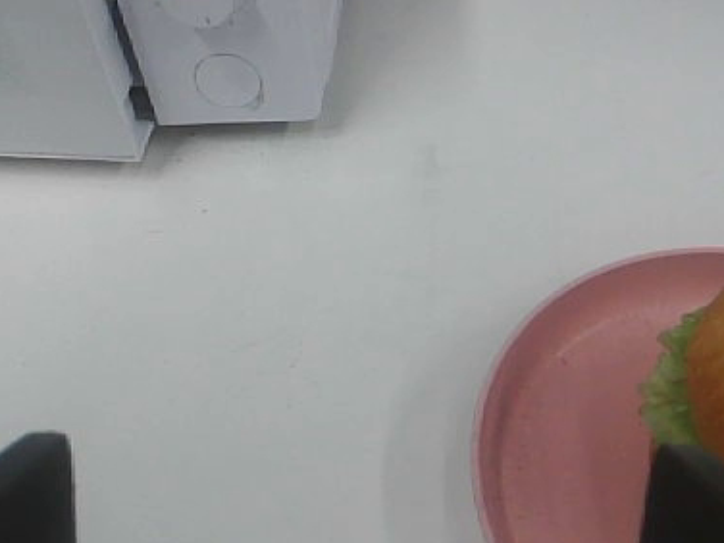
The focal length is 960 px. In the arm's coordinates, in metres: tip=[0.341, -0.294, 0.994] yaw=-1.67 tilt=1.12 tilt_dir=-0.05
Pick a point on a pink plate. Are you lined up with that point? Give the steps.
Pink plate: at (557, 465)
Going straight down, the gripper lands: below the picture
Error right in the picture ≈ 0.059 m
Error up in the picture ≈ 0.141 m
Picture right, in the arm's axes = (cos(yaw), sin(yaw)) = (cos(-1.67), sin(-1.67)) = (-0.099, -0.995)
Picture up, in the arm's axes = (-sin(yaw), cos(yaw)) = (0.995, -0.099)
Move = error right * picture right + error up * picture up = 0.059 * (-0.099, -0.995) + 0.141 * (0.995, -0.099) = (0.134, -0.073) m
New position = tip + move = (0.341, -0.294) + (0.134, -0.073) = (0.475, -0.367) m
Distance to move = sqrt(0.134^2 + (-0.073)^2) = 0.153 m
Lined up (within 0.02 m)? 0.153 >= 0.02, so no
